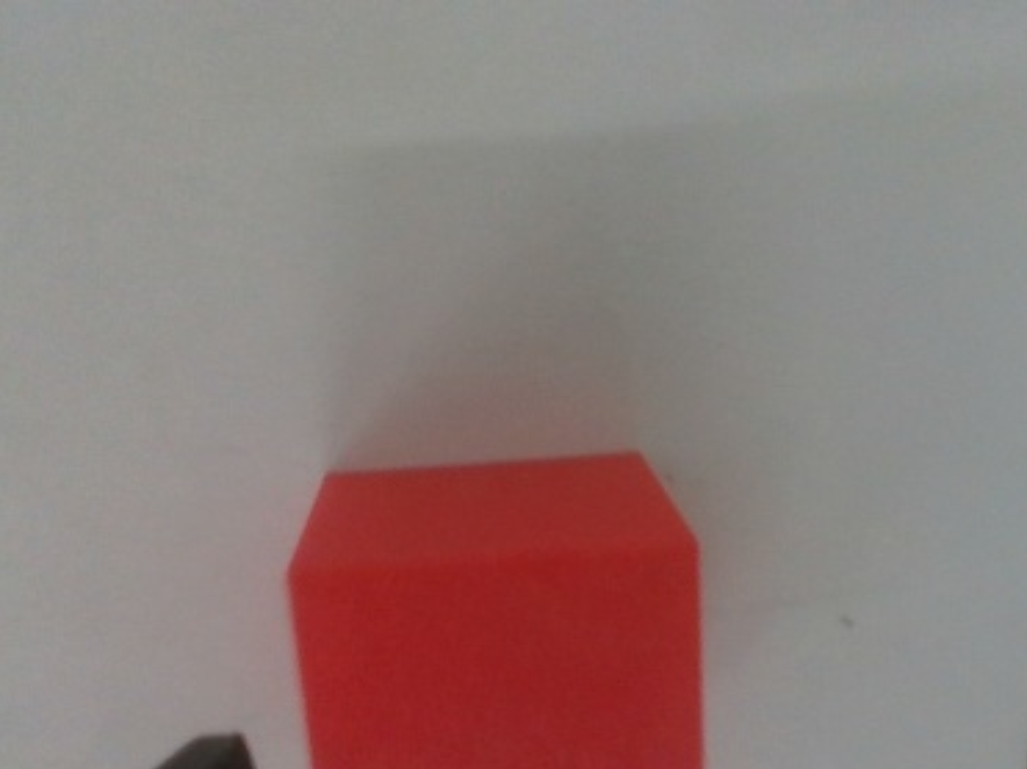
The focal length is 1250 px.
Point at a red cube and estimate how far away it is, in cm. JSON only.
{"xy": [496, 576], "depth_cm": 13.8}
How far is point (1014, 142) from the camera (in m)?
0.189
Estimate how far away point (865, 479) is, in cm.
20.0
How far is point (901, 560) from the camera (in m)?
0.205
